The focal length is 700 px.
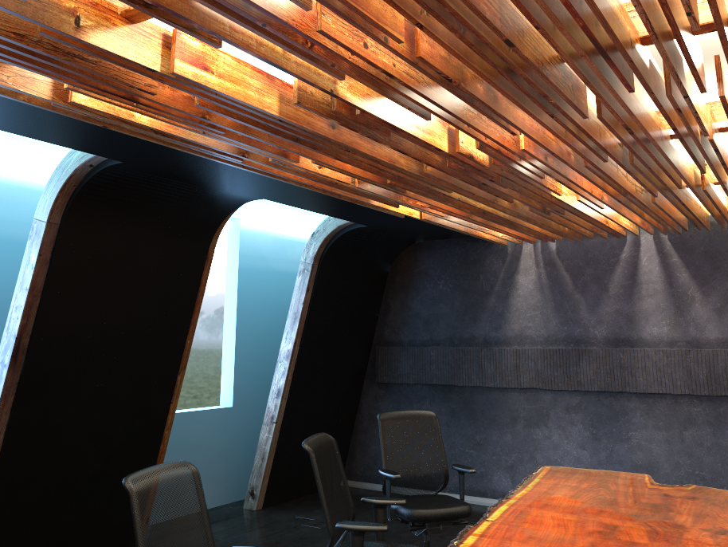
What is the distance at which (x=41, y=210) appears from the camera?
5158 mm

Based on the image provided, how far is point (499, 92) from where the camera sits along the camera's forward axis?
3.42 meters

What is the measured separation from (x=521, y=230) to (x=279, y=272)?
3.49m

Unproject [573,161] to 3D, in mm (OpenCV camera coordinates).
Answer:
(1356, -724, 4490)

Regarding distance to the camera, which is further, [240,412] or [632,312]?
[240,412]

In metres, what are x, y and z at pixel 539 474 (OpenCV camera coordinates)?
(1.34, 1.52, 5.62)

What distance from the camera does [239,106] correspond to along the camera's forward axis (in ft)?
10.9

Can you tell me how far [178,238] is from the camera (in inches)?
241

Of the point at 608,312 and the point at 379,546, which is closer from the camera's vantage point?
the point at 379,546

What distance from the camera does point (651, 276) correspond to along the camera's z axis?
24.8ft

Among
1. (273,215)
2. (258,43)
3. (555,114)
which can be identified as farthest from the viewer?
(273,215)

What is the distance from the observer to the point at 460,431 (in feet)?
28.2

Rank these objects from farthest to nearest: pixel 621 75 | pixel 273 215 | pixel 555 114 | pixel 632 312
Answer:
1. pixel 273 215
2. pixel 632 312
3. pixel 555 114
4. pixel 621 75

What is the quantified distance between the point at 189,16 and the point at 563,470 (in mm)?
4738

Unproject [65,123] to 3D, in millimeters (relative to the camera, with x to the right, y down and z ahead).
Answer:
(-1737, -868, 3968)

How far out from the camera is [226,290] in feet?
28.4

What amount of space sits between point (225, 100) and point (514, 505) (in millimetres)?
3046

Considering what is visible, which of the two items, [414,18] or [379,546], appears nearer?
[414,18]

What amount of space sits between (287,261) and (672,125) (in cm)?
640

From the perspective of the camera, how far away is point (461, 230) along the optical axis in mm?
7175

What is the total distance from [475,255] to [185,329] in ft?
12.4

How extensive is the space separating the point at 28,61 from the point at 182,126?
99 cm

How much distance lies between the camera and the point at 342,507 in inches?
178
